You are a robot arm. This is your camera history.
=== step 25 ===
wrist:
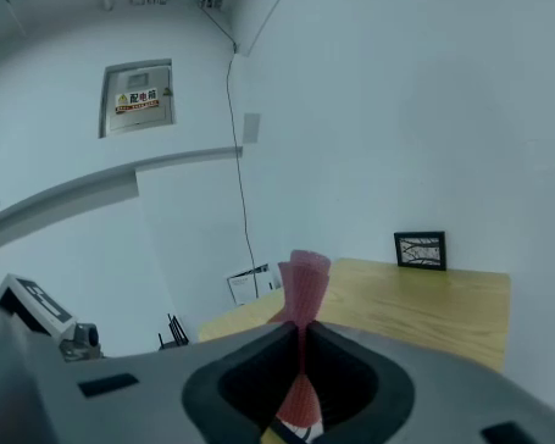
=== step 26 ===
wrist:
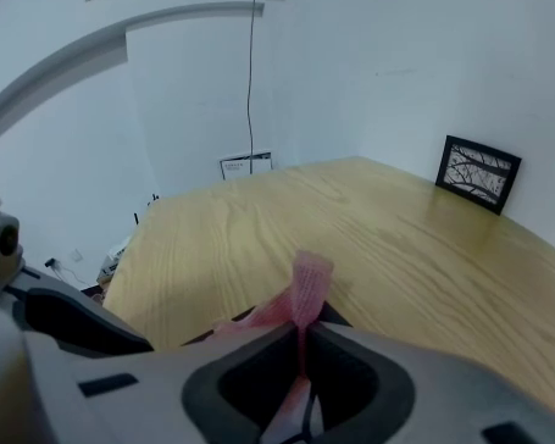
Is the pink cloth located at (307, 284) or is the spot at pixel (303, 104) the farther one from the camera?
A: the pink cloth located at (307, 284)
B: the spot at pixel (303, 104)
B
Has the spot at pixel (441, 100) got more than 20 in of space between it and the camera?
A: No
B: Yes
A
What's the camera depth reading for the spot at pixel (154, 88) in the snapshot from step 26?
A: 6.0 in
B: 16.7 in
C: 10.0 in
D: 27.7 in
D
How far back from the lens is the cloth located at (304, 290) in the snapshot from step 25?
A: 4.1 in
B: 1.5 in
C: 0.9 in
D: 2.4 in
A
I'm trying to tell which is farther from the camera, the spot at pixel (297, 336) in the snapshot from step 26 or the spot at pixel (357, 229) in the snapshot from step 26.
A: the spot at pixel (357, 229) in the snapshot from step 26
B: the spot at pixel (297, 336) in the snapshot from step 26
A
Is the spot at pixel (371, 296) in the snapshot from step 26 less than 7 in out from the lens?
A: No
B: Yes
B
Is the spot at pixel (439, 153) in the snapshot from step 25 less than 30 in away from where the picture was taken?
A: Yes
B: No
A
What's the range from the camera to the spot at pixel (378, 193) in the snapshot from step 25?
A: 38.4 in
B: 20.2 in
B
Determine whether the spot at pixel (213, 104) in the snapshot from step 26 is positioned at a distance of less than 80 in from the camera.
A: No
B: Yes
B
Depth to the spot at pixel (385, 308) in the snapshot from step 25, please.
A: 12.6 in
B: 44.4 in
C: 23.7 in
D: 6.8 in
A
